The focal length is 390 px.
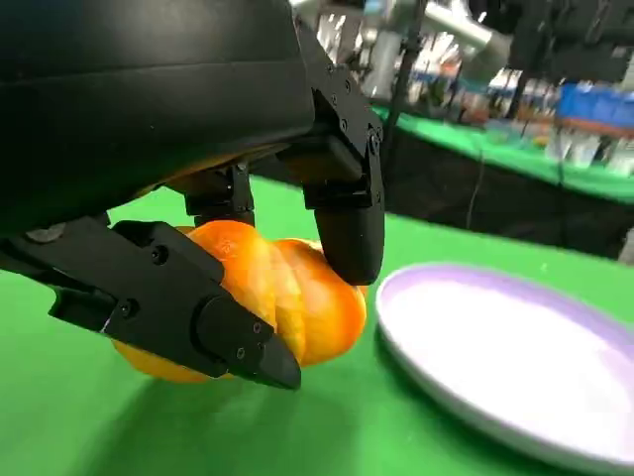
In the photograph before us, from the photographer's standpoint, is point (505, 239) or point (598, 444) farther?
point (505, 239)

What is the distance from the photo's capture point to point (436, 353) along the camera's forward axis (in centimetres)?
24.9

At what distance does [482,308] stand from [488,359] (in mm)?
71

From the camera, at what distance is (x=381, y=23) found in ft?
4.944

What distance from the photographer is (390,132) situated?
35.08 inches

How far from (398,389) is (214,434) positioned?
0.332 ft

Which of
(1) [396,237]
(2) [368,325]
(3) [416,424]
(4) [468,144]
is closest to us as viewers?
(3) [416,424]

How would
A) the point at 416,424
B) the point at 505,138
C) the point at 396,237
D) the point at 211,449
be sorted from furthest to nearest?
the point at 505,138
the point at 396,237
the point at 416,424
the point at 211,449

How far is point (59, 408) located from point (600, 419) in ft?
0.899

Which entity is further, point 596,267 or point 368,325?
point 596,267

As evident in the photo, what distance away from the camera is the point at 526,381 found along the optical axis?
238mm

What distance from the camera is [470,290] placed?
1.095 feet

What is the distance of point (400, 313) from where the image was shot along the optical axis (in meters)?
0.278

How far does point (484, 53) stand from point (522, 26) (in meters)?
1.107

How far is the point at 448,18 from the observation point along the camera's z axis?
1.416 meters

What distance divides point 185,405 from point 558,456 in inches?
6.53

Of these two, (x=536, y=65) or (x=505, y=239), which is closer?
(x=505, y=239)

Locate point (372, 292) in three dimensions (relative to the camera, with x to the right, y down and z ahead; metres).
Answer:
(0.042, 0.044, 0.324)

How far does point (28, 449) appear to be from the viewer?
147mm

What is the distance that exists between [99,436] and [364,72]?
1669 mm

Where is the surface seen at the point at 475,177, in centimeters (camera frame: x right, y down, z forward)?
(36.3, -14.8, 92.1)

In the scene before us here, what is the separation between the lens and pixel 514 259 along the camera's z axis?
1.531 ft

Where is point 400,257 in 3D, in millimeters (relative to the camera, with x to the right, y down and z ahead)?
(82, 19, 409)
